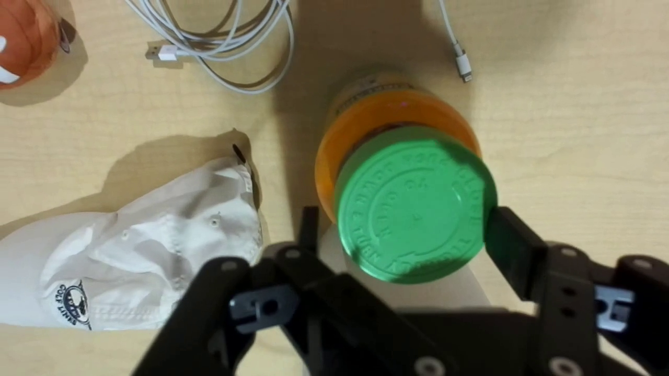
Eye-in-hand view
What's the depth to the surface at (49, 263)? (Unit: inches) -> Roughly 13.5 in from the viewpoint.
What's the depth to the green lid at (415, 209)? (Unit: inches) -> Roughly 6.2 in from the viewpoint.
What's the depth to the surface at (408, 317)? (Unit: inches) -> Roughly 3.8 in from the viewpoint.
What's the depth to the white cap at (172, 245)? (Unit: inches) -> Roughly 11.7 in from the viewpoint.
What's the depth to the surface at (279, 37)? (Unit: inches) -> Roughly 12.2 in from the viewpoint.
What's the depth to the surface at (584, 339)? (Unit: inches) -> Roughly 3.0 in from the viewpoint.
